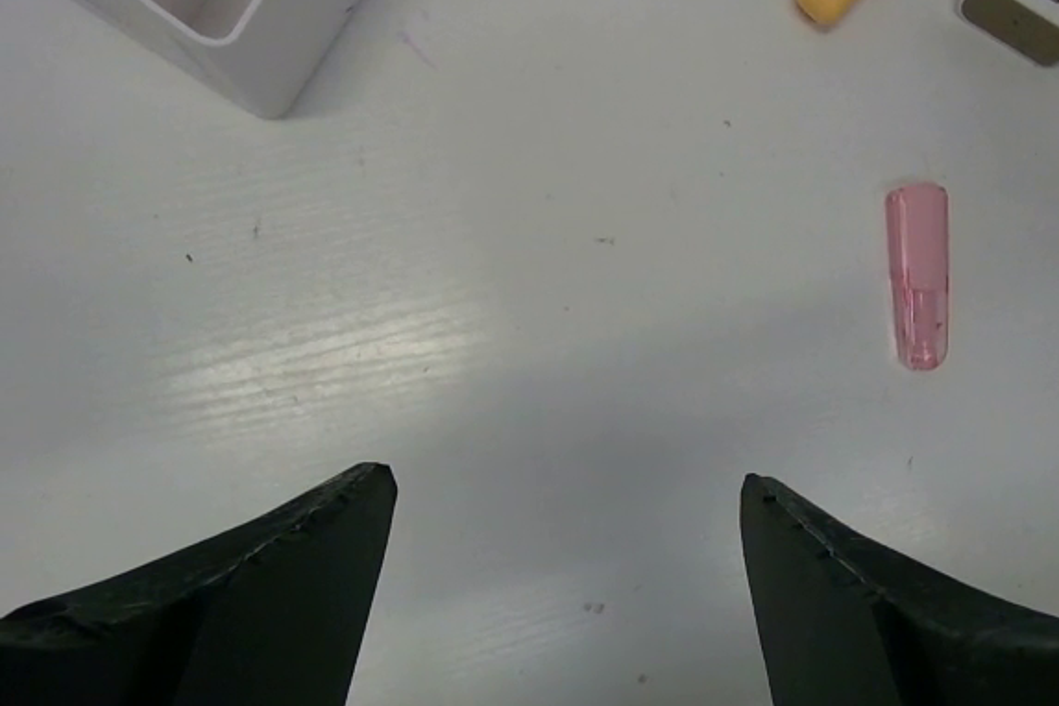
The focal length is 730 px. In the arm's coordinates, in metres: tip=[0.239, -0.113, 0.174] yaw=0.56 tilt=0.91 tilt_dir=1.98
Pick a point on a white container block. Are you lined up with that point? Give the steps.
White container block: pixel (248, 36)
Spot straight below the gripper: (506, 446)
Offset right in the image: about -0.087 m
Offset up in the image: about 0.134 m
Image right, in the arm's axes = (cos(yaw), sin(yaw)) = (cos(0.56), sin(0.56)) = (0.847, 0.531)
Image up, in the arm's axes = (-sin(yaw), cos(yaw)) = (-0.531, 0.847)
Move = offset right * image right + offset up * image up = -0.087 * (0.847, 0.531) + 0.134 * (-0.531, 0.847) = (-0.145, 0.067) m
Goal = tip + move = (0.239, -0.113) + (-0.145, 0.067) = (0.094, -0.046) m
Length of the move = sqrt((-0.145)^2 + 0.067^2) = 0.160 m
Lined up (within 0.02 m)? 0.160 >= 0.02, so no
